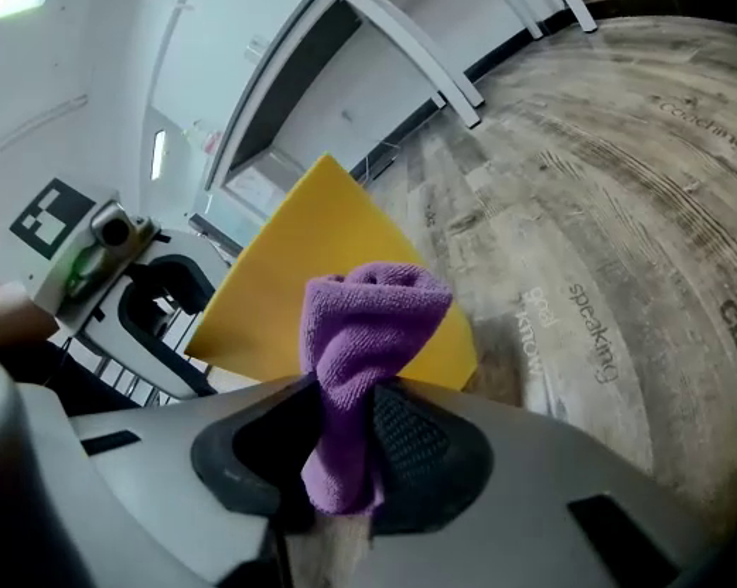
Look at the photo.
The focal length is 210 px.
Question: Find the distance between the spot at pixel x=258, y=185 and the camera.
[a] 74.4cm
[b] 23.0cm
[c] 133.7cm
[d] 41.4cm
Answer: [c] 133.7cm

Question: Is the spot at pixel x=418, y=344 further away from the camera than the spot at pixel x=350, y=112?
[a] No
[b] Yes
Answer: [a] No

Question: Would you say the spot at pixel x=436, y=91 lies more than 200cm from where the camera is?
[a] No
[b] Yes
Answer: [a] No

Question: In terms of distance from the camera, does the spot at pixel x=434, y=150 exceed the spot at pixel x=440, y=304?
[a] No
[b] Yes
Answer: [b] Yes

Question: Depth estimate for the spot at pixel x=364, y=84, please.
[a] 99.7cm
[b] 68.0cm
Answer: [a] 99.7cm

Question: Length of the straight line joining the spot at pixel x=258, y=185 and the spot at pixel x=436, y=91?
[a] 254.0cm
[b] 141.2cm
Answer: [b] 141.2cm

